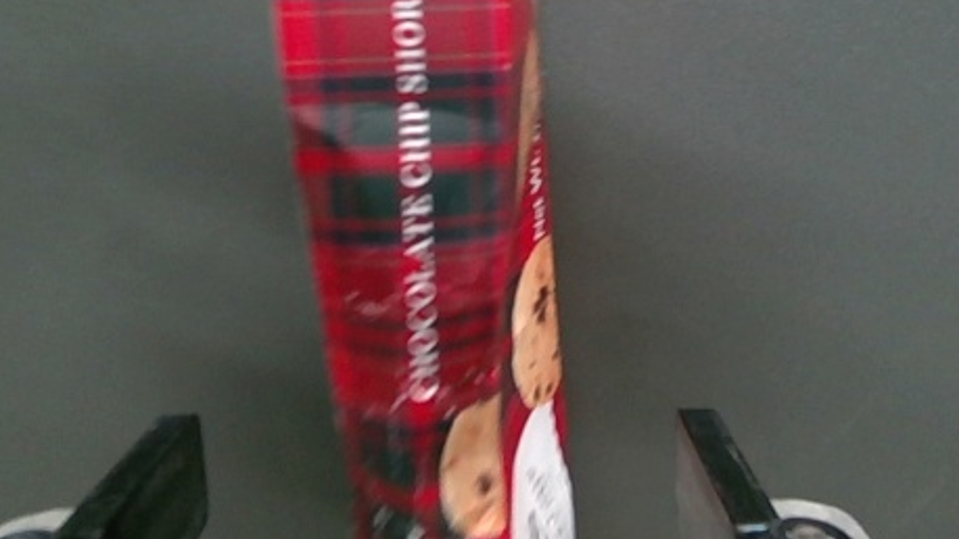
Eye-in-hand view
- What's the hand-relative offset to the box at pixel x=414, y=189?
- left: 1 millimeter, up: 50 millimeters and back: 16 millimeters
